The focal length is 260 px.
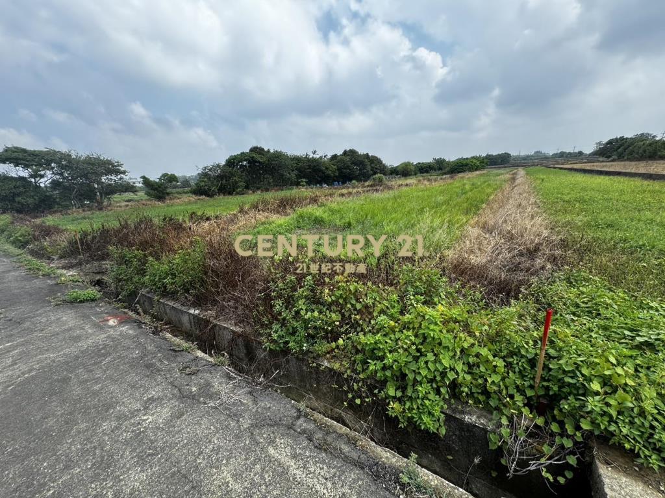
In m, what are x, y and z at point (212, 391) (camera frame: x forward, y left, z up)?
(1.92, 0.90, -1.07)

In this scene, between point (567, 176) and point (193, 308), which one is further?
point (567, 176)

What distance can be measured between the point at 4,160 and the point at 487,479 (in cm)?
3695

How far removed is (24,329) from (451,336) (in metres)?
4.40

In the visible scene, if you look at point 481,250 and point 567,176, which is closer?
point 481,250

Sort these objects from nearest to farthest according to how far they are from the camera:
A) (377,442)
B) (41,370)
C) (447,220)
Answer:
(377,442) < (41,370) < (447,220)

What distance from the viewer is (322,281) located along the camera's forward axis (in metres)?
2.36

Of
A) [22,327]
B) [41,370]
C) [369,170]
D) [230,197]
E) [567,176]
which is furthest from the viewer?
[369,170]

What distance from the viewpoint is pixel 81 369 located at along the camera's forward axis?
7.08 feet

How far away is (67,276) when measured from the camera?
176 inches

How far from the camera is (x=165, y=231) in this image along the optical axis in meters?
4.57

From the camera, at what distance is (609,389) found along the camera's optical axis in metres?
1.17

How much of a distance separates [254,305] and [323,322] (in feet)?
2.49

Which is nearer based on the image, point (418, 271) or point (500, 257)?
point (418, 271)

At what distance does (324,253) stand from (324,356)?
1.32 m

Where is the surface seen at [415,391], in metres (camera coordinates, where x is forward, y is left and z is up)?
(1.44, -0.47, -0.80)

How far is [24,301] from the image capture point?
3.63m

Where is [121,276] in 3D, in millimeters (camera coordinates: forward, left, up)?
(3582, 2947, -386)

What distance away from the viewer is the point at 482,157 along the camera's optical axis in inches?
3051

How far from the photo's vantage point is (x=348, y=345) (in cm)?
178

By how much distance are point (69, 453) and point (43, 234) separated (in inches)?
375

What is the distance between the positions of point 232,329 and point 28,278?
5239 mm

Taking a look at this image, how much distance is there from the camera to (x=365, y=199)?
982cm
